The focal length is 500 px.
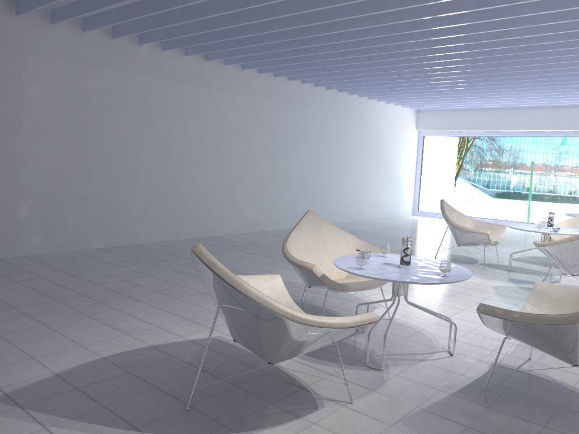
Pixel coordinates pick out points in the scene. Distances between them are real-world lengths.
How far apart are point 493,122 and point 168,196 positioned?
7.28m

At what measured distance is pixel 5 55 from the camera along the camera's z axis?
501 centimetres

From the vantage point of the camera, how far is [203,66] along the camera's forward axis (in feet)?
22.5

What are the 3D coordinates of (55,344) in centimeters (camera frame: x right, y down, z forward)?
(-137, 75, 294)

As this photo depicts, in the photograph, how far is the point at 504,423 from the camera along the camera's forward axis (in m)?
2.27

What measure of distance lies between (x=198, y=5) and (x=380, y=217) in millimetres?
7060

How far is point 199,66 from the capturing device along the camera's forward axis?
6824 millimetres

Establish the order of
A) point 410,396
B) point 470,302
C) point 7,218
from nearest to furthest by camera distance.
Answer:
1. point 410,396
2. point 470,302
3. point 7,218

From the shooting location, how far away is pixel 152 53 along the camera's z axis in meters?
6.26

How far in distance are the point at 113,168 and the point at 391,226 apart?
5.49 m

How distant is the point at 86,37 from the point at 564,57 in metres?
5.51

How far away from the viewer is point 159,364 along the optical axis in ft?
8.99

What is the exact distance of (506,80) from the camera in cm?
732

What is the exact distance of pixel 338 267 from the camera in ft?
9.65

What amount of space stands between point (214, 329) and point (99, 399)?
1105mm

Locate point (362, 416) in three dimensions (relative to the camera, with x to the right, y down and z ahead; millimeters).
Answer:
(333, 907, 2281)

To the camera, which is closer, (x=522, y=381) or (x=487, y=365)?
(x=522, y=381)

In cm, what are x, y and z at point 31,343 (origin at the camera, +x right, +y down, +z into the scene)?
(-151, 74, 295)

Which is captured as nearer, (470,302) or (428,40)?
(470,302)

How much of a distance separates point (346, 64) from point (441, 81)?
183 cm

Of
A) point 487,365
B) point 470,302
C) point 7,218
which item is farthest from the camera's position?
point 7,218

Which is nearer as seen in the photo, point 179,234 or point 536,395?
point 536,395

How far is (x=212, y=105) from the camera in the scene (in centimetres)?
706
